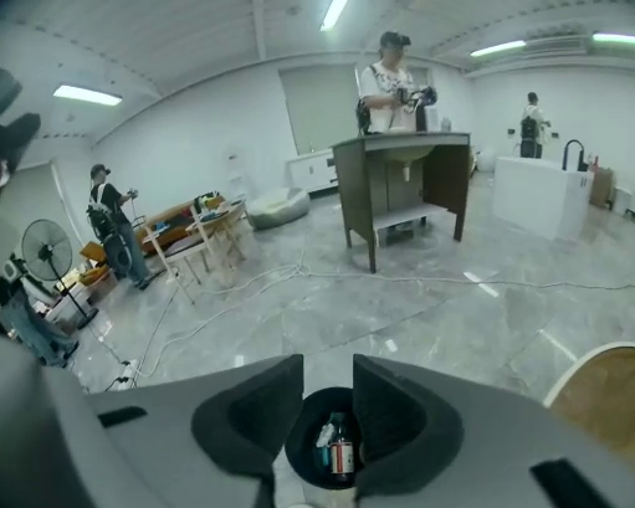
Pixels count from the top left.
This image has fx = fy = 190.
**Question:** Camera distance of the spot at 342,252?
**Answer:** about 138.8 cm

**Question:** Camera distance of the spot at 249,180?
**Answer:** about 336.3 cm

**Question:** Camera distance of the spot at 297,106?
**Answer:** about 293.9 cm

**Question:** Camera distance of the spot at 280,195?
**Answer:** about 270.7 cm

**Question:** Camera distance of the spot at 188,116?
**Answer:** about 268.4 cm

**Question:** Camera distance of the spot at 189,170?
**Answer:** about 307.3 cm

